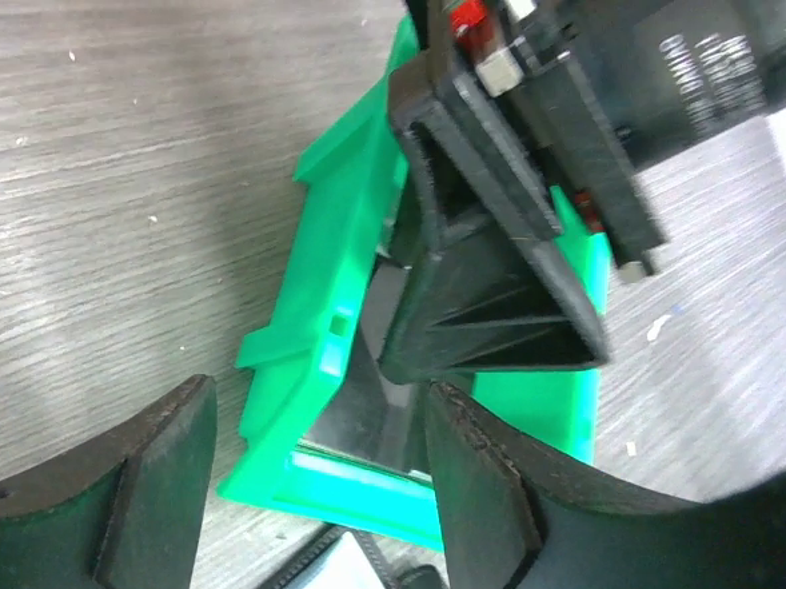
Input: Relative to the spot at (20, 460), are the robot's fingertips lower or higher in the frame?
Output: higher
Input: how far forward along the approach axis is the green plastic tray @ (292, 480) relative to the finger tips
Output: 0.6 centimeters
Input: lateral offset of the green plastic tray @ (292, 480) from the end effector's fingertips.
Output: left: 1.0 centimeters
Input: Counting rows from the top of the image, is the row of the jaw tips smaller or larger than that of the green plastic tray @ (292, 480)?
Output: smaller
